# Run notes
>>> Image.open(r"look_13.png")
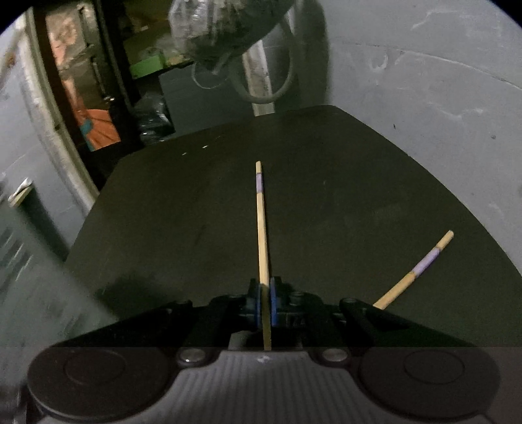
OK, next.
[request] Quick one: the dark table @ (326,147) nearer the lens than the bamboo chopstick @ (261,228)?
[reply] no
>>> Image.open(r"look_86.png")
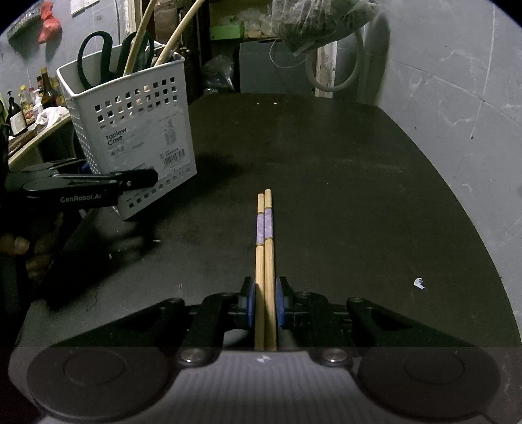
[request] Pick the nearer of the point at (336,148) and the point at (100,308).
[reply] Comparing the point at (336,148) with the point at (100,308), the nearer to the camera is the point at (100,308).
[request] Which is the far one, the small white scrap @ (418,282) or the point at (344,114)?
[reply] Between the small white scrap @ (418,282) and the point at (344,114), the greater distance from the camera belongs to the point at (344,114).
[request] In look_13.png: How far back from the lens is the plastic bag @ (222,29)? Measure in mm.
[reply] Seen from the camera, the plastic bag @ (222,29) lies at a depth of 312 mm.
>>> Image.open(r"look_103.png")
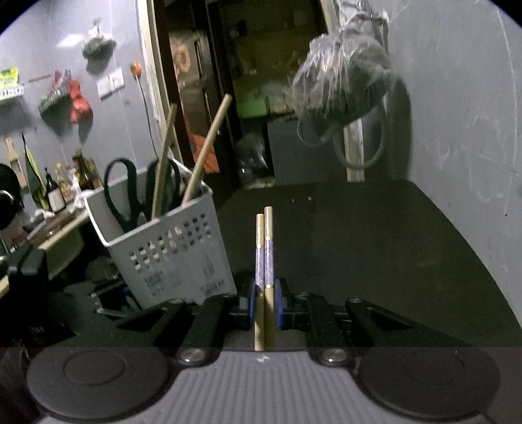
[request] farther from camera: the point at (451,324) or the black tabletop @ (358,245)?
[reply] Depth comparison of the point at (451,324) and the black tabletop @ (358,245): the farther is the black tabletop @ (358,245).
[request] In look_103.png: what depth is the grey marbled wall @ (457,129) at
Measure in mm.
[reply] The estimated depth of the grey marbled wall @ (457,129) from the camera is 288 mm.
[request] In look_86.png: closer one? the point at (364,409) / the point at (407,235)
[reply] Comparing the point at (364,409) with the point at (407,235), the nearer to the camera is the point at (364,409).
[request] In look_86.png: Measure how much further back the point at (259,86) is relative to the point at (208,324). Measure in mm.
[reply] From the viewpoint, the point at (259,86) is farther than the point at (208,324) by approximately 1008 mm.
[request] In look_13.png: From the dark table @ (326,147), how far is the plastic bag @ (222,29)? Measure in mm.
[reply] The 3D distance between the dark table @ (326,147) and the plastic bag @ (222,29) comes to 281 mm.
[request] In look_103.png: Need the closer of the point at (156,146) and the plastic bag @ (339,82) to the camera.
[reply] Of the plastic bag @ (339,82) and the point at (156,146), the one nearer the lens is the plastic bag @ (339,82).
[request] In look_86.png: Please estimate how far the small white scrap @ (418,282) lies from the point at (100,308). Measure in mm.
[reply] From the small white scrap @ (418,282) to the point at (100,308) it is 272 mm.
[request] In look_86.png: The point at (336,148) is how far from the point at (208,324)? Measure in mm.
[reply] Going straight from the point at (208,324) to the point at (336,148) covers 340 mm.
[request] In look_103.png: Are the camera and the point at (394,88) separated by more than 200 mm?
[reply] yes
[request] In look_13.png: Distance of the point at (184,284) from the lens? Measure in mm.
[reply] The depth of the point at (184,284) is 192 mm.
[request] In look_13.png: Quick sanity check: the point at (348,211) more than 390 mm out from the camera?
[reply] no
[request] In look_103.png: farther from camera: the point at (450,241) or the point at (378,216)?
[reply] When the point at (450,241) and the point at (378,216) are compared by camera distance, the farther is the point at (378,216).
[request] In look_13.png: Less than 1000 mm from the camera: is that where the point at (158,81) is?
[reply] no
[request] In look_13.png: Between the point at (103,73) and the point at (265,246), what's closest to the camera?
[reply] Looking at the point at (103,73) and the point at (265,246), what sits nearer the lens is the point at (265,246).
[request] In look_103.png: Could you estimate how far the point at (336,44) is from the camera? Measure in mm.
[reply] The camera sees the point at (336,44) at a depth of 426 mm.
